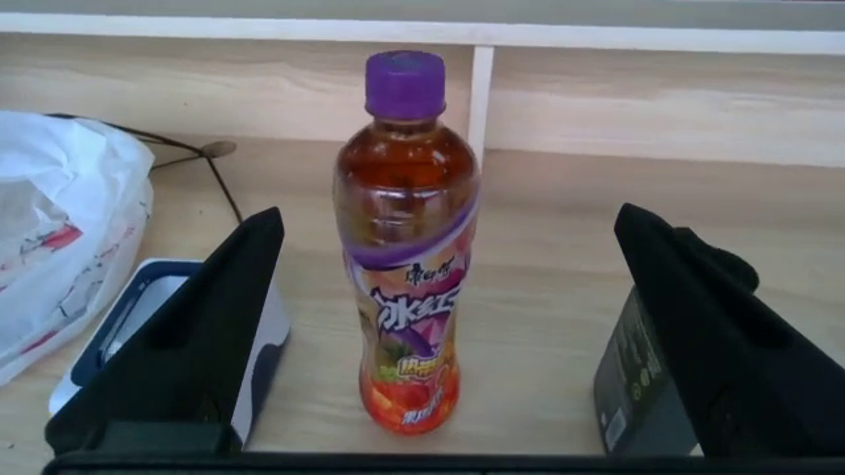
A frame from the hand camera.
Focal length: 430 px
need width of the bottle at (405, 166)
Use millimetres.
About 54 mm.
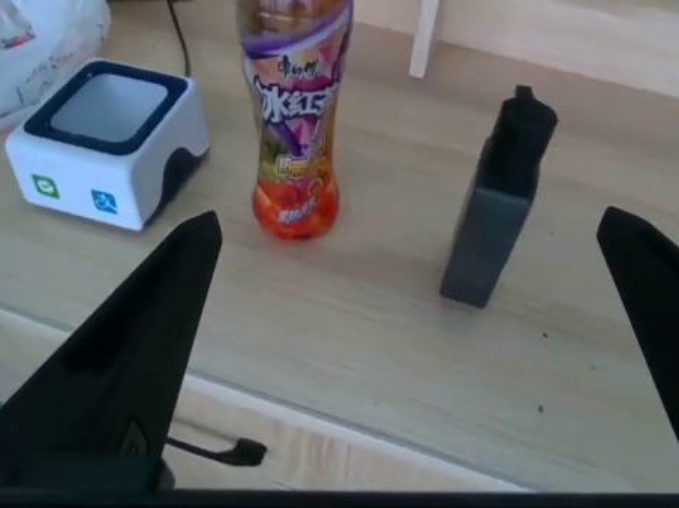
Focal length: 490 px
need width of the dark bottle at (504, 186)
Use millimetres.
About 32 mm.
